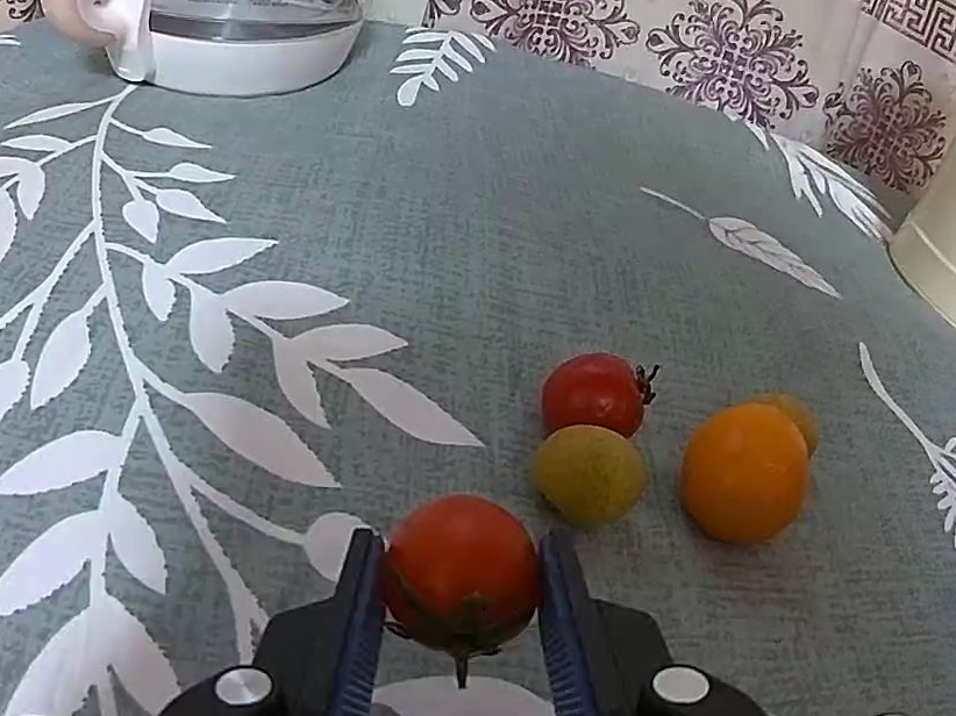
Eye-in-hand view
Prompt: is the small yellow-green fruit @ (589, 471) thinner than 0.012 meters across
Response: No.

Prompt: Based on this photo, what's the distance between the small yellow-green fruit @ (589, 471) and the red tomato @ (608, 392)? Roughly is fine.
Response: Close to 0.03 meters.

